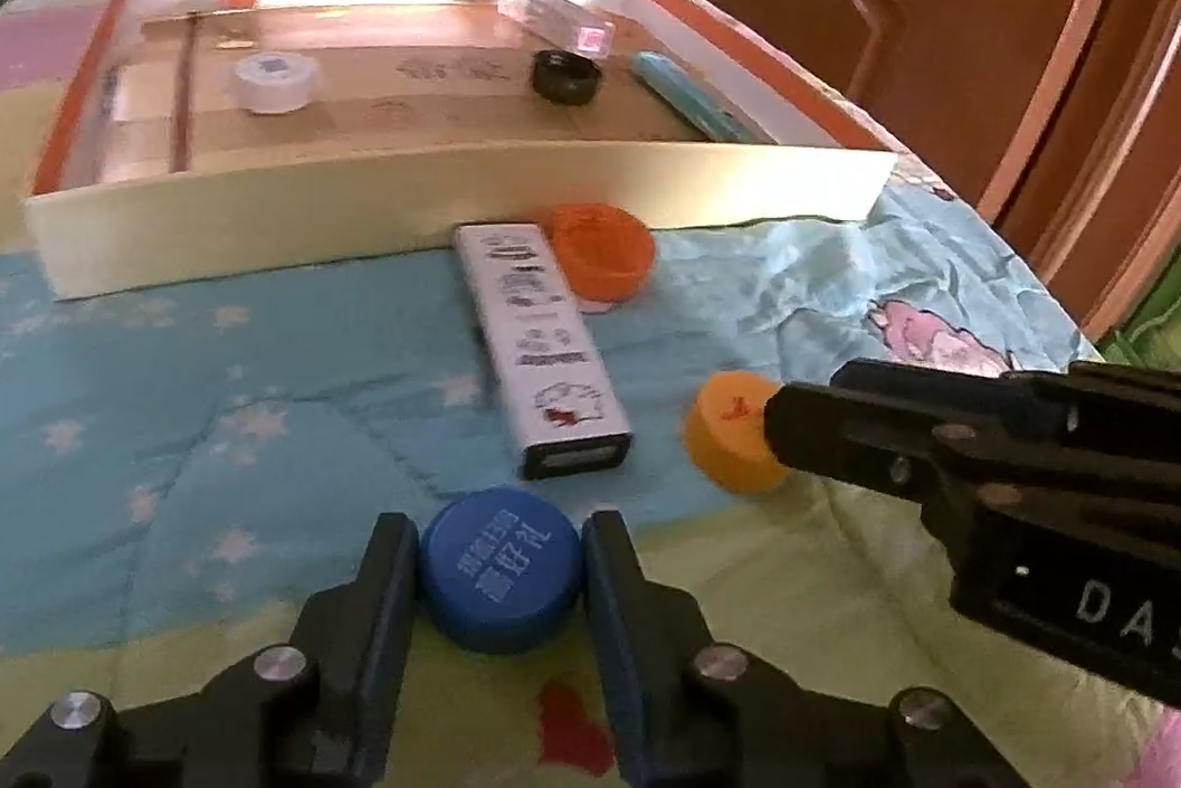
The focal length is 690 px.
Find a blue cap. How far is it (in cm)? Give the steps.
Pixel: (501, 560)
Opposite edges: (501, 487), (501, 652)
Span in the image = 652 - 487 = 165 px
Real span ≈ 3.0 cm
Depth = focal length × real span / span in the image = 690 × 3.0 / 165 = 12.5 cm
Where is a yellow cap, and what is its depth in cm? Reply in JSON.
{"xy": [724, 424], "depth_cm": 15.1}
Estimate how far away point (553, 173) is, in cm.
18.9
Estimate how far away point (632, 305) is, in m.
0.191
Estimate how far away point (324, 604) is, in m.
0.094
